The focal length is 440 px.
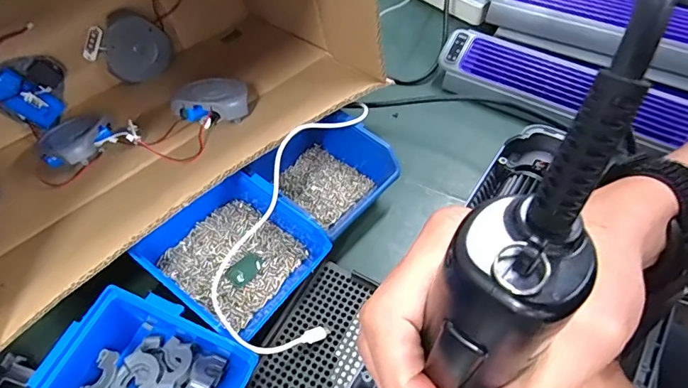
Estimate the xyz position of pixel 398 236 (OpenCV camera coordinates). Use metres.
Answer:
(0.054, 0.042, 0.438)

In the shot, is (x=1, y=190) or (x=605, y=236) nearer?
(x=605, y=236)

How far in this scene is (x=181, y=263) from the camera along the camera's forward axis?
1.303 ft

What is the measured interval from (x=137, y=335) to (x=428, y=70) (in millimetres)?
443

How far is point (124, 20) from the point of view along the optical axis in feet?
1.71

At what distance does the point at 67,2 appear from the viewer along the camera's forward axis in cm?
49.7

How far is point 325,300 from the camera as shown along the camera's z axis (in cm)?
39.1

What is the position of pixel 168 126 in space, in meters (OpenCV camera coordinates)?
(-0.189, -0.072, 0.477)

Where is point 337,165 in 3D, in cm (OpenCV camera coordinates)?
(-0.7, -3.0, 47.6)

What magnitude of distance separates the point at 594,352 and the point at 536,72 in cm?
44.3

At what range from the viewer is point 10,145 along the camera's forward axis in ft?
1.65

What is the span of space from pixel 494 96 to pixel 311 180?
0.804 ft

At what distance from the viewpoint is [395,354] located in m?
0.15

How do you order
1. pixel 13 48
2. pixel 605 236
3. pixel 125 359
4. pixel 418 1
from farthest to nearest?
1. pixel 418 1
2. pixel 13 48
3. pixel 125 359
4. pixel 605 236

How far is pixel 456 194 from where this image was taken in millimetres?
462

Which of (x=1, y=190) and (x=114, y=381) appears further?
(x=1, y=190)

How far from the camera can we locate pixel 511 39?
0.55 metres

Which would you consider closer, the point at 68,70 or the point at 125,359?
the point at 125,359

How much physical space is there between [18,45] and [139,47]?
0.12 meters

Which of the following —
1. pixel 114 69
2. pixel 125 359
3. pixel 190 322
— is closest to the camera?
pixel 190 322

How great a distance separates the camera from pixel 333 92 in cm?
45.6

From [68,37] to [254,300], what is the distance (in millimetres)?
381

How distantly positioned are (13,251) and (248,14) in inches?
15.96
